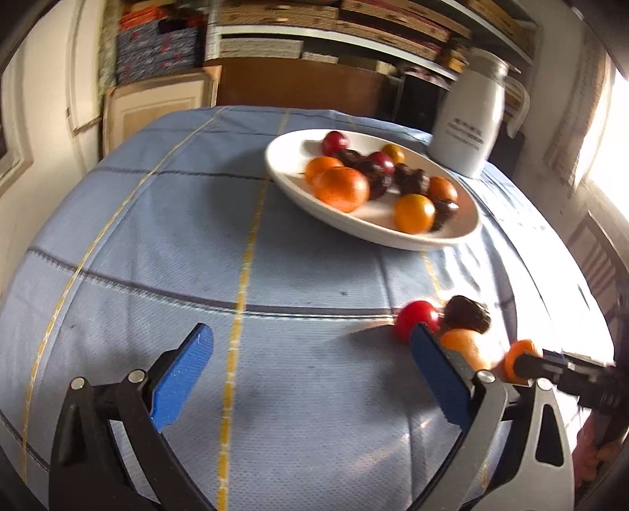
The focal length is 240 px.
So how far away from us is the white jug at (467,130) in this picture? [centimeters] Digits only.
35.9
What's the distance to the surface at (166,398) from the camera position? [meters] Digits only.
0.062
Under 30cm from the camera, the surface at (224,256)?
yes
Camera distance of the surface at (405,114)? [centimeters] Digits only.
96.4
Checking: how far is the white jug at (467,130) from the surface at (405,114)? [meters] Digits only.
0.768
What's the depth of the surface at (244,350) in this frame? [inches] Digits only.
5.1
